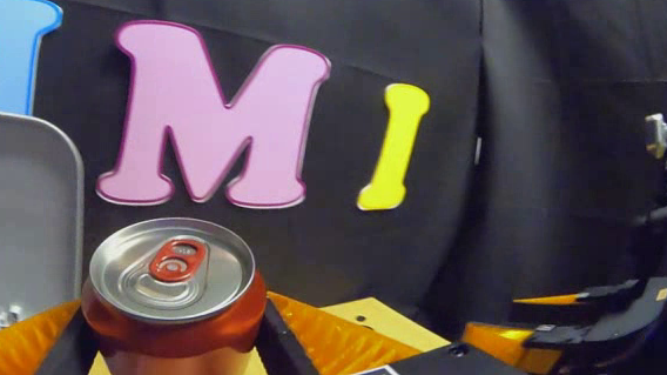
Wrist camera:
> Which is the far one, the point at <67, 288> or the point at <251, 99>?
point at <251, 99>
